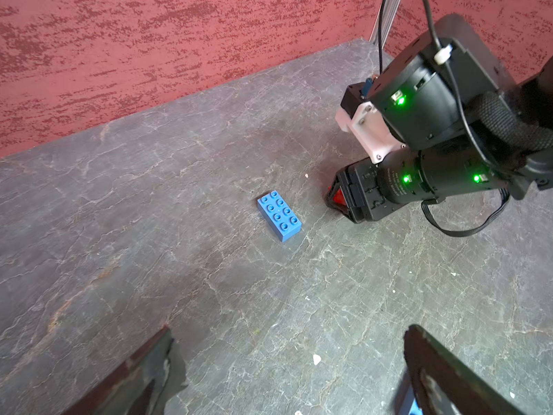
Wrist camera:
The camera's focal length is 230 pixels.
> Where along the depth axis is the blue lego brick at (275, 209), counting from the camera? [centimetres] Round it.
32 cm from the camera.
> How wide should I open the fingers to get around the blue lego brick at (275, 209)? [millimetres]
It's about 35 mm across.
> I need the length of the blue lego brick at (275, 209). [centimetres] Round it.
Approximately 7 cm.
